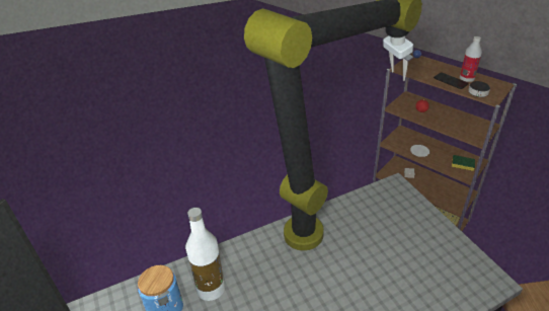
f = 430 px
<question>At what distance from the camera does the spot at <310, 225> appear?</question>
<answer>About 1276 millimetres.</answer>
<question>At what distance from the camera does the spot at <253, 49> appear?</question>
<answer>The depth is 887 millimetres.</answer>
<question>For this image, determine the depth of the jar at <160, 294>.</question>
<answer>Roughly 1079 millimetres.</answer>
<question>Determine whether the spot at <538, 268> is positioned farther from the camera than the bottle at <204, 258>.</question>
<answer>yes</answer>
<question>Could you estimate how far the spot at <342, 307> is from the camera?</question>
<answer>Roughly 1149 millimetres from the viewpoint.</answer>
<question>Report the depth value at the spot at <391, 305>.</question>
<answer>1143 millimetres.</answer>
